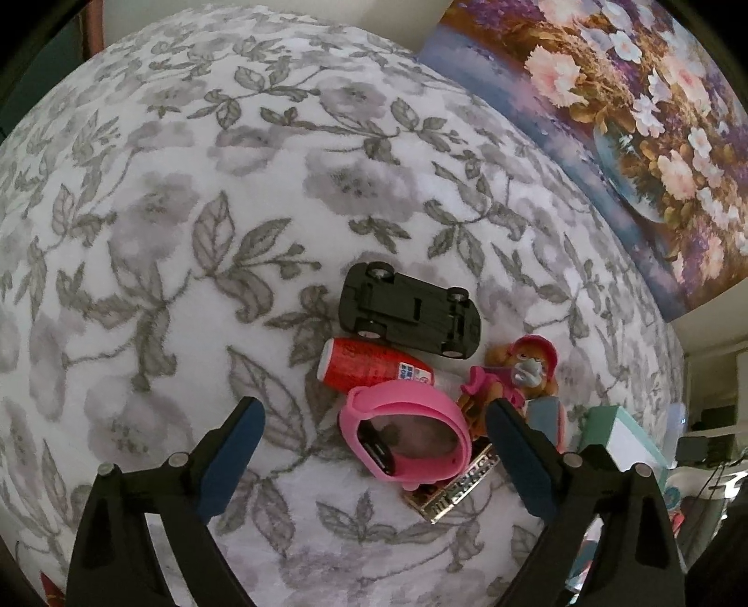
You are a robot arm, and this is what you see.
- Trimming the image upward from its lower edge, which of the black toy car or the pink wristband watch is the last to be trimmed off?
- The black toy car
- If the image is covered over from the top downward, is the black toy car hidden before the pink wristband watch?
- Yes
